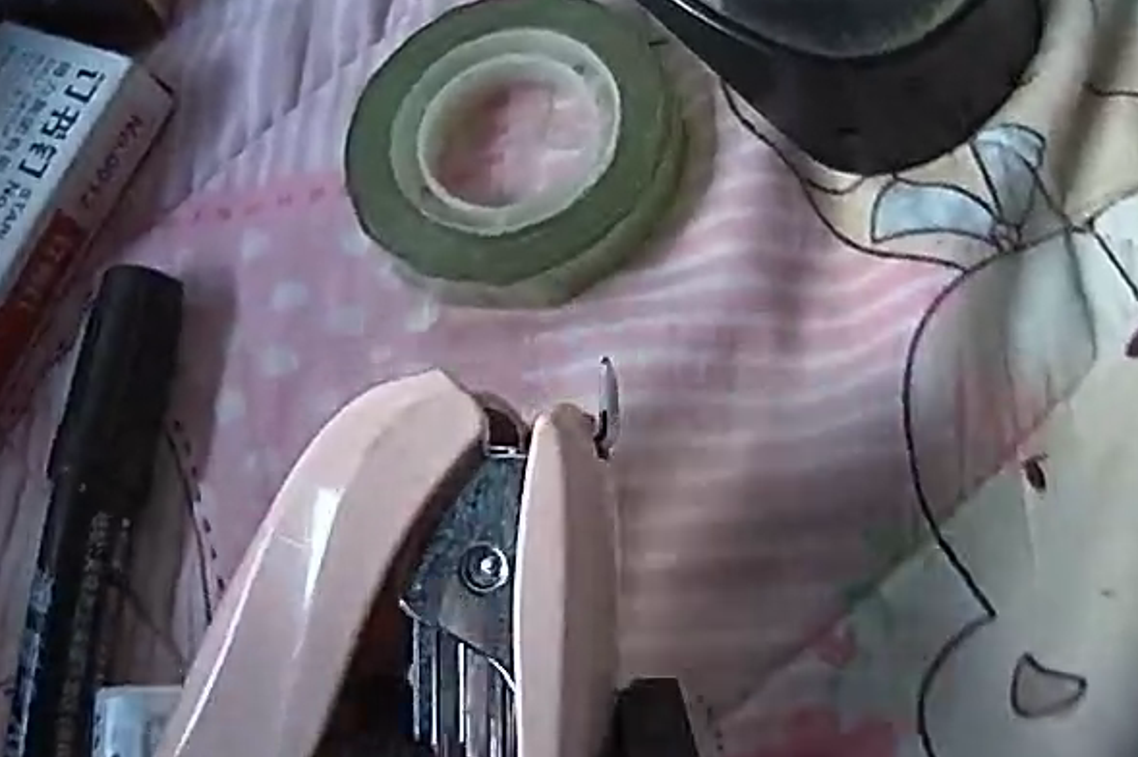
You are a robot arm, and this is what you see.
the green tape roll aperture needed (m): 0.048
nearer the camera, the black marker or the pink stapler: pink stapler
the green tape roll depth from viewpoint (m): 0.159
